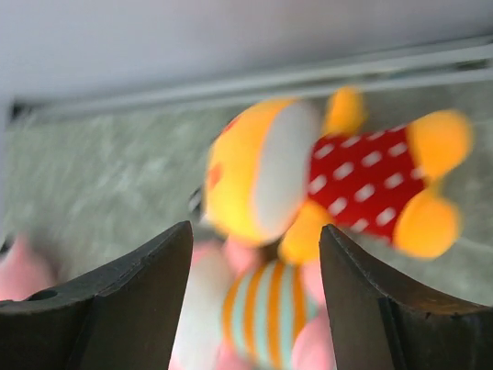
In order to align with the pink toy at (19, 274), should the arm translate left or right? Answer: left
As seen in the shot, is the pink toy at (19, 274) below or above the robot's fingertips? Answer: below
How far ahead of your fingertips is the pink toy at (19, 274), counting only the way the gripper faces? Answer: 0.103 meters
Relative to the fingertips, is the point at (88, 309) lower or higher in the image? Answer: lower
